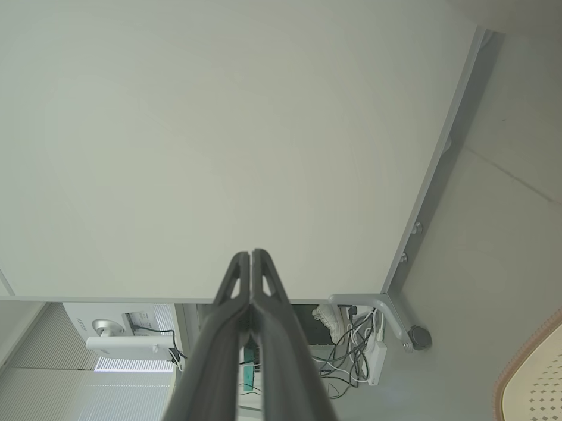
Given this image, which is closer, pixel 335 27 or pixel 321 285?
pixel 335 27

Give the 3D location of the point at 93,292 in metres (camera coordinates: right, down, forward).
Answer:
(-0.592, 0.260, 0.844)

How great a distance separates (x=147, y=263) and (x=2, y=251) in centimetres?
41.4

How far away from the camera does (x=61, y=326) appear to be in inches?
104.26

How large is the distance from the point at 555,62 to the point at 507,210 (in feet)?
0.893

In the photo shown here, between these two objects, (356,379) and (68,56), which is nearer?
(68,56)

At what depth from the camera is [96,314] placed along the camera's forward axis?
1164mm

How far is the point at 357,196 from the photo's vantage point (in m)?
0.788

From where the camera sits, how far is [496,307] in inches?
25.28

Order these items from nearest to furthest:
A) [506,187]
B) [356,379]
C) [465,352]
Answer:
[506,187] < [465,352] < [356,379]

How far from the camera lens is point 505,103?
65.7cm

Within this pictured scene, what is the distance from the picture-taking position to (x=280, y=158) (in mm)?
712

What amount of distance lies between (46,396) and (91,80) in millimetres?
2930

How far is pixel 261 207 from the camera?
0.769 m

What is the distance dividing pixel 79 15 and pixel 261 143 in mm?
425

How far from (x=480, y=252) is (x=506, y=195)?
138mm

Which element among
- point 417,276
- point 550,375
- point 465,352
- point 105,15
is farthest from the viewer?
point 417,276

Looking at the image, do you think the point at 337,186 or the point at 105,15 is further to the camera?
the point at 337,186

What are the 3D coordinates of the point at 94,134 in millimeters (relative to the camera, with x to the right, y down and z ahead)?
(-418, -172, 625)

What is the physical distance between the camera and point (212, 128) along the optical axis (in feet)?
2.162

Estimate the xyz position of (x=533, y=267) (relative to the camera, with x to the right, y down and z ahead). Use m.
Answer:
(0.467, 0.107, 0.569)

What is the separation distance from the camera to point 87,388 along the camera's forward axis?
2376 mm

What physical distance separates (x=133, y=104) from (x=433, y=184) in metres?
0.810
